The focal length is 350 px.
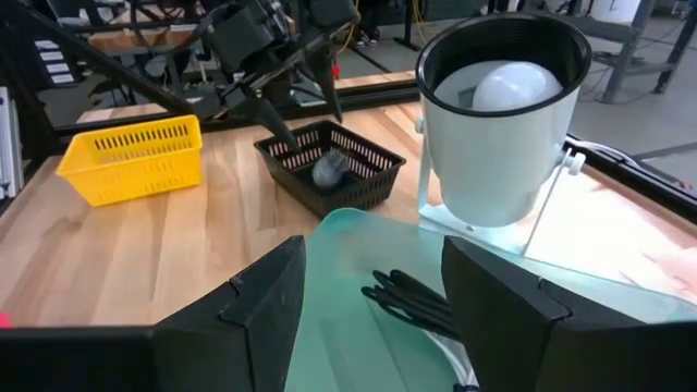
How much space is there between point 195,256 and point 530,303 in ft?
1.131

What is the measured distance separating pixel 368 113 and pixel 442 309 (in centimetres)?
46.0

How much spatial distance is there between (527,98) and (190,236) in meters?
0.338

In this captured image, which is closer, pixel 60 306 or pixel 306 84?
pixel 60 306

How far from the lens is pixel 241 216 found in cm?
40.5

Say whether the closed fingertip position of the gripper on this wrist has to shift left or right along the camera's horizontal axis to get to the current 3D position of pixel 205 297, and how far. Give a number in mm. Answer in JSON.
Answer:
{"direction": "left", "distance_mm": 38}

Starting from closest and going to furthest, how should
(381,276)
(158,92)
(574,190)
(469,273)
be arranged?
(469,273), (381,276), (574,190), (158,92)

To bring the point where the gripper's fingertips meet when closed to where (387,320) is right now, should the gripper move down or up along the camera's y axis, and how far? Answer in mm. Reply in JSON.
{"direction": "down", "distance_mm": 84}

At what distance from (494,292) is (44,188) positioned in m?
0.583

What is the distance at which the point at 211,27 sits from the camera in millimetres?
312

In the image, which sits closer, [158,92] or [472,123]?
[472,123]

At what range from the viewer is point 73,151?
434 mm

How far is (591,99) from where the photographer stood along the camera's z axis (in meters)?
2.846

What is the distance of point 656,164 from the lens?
2.015 meters

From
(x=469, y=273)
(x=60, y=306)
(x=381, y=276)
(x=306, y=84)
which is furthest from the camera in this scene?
(x=306, y=84)

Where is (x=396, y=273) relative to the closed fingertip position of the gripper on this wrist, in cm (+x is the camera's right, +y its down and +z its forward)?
(2.7, 3.9, 14.7)

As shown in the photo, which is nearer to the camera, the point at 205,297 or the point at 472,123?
the point at 205,297

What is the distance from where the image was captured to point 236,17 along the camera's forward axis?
0.279 metres

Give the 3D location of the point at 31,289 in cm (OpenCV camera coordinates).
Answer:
(-29.0, 8.8, 32.5)

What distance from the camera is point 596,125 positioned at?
2459 millimetres

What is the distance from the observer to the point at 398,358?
0.261m

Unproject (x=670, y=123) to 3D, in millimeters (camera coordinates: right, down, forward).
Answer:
(2248, -488, 2435)

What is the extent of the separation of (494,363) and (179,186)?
1.477 feet

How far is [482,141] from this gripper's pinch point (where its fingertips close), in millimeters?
154

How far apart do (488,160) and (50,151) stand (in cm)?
61.6

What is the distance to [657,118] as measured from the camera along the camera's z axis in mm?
2510

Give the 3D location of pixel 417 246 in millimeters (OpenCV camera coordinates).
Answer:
(60, 44, 296)
